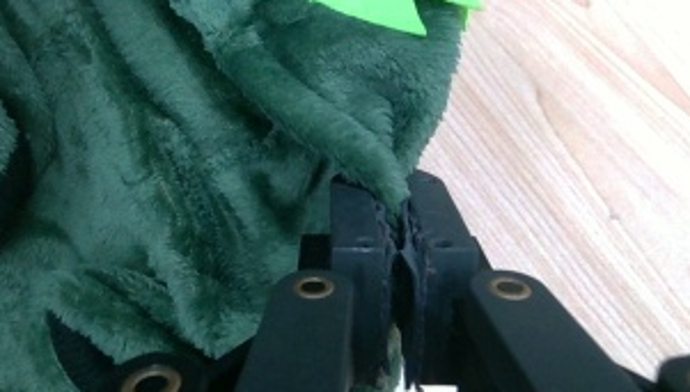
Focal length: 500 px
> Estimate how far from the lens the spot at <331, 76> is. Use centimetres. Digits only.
8.8
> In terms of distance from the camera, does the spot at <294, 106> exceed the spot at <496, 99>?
No.
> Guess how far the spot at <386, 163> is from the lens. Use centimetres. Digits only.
8.8
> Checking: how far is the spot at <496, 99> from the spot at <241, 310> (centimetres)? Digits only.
14.2
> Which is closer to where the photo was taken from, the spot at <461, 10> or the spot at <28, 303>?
spot at <461, 10>
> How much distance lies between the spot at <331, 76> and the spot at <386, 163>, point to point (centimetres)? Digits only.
1.8
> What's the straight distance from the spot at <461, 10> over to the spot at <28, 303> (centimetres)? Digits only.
12.2
